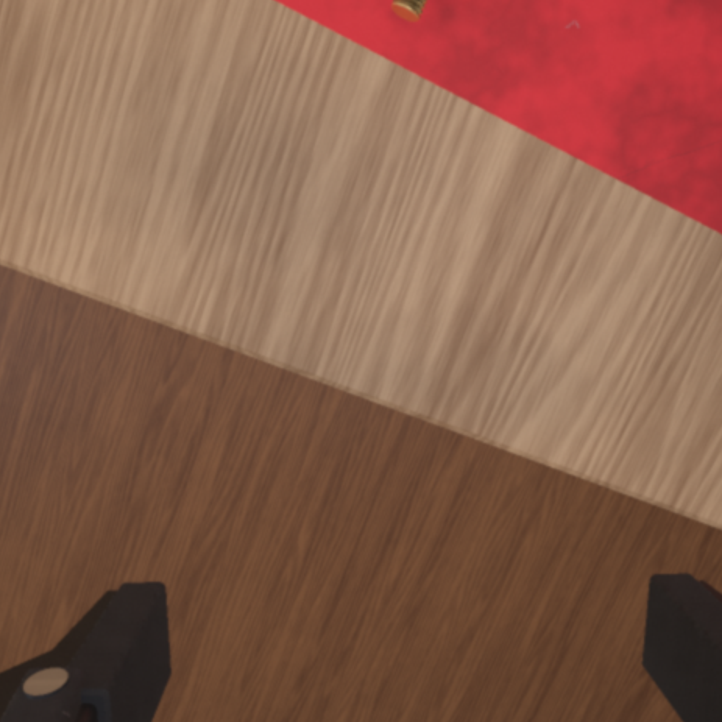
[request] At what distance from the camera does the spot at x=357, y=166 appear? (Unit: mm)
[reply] about 171 millimeters
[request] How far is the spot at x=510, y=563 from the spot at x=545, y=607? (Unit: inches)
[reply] about 3.7 inches
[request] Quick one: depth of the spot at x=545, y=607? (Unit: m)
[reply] about 0.994 meters
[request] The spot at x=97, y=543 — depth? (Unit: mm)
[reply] about 956 millimeters
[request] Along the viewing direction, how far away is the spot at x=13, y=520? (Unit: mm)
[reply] about 946 millimeters
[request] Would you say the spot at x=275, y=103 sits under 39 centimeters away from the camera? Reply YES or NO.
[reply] YES
